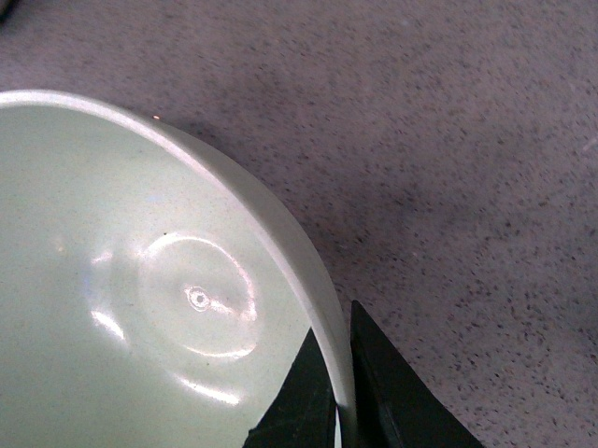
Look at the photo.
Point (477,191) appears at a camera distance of twenty-one centimetres.
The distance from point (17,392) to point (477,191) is twenty-three centimetres.
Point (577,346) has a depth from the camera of eighteen centimetres.
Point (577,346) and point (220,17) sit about thirty-one centimetres from each other.
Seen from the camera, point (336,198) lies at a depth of twenty-three centimetres.
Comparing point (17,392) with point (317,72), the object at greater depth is point (317,72).
